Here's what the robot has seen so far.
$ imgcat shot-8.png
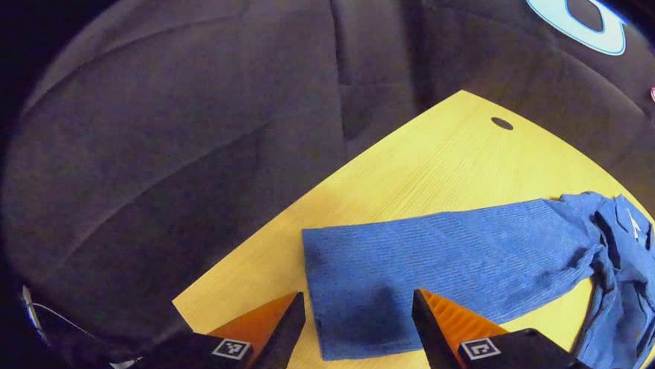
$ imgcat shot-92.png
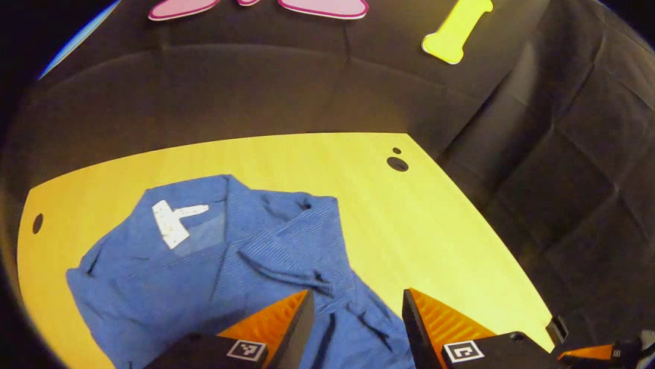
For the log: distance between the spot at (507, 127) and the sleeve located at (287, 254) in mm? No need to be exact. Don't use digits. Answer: eight hundred fifteen millimetres
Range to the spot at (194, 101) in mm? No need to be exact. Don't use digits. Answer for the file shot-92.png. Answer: three hundred fifty-six millimetres
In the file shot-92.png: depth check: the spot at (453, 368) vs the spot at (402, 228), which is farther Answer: the spot at (402, 228)
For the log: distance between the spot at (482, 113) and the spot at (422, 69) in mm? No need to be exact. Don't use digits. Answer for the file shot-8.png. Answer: two hundred eighty-one millimetres
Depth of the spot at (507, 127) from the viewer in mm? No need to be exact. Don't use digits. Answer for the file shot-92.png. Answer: six hundred thirty millimetres
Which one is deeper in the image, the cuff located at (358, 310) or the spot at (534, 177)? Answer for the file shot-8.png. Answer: the spot at (534, 177)
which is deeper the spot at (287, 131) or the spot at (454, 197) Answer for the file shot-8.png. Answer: the spot at (287, 131)
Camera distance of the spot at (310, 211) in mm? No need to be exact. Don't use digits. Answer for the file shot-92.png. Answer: three hundred forty-five millimetres
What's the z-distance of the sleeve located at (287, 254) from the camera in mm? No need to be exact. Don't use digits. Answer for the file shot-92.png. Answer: two hundred eighty-two millimetres
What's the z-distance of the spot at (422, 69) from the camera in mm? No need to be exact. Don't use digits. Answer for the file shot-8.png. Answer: six hundred fifteen millimetres
